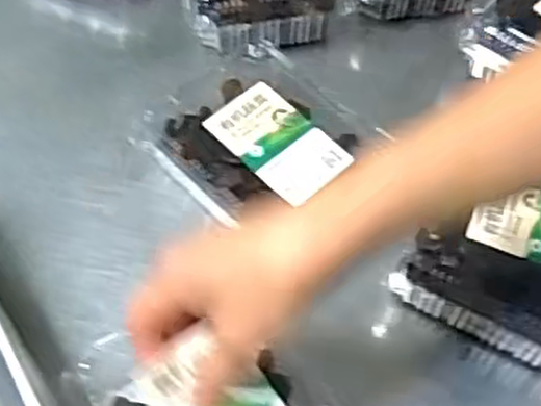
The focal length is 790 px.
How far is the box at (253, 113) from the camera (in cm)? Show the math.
Edge pixels: (188, 195), (312, 82)
True size ≈ 12.0 cm
Size in pixels = sqrt((312 - 188)^2 + (195 - 82)^2) = 168 px
Distance from the camera = focal length * true size / size in pixels = 790 * 12.0 / 168 = 56.4 cm
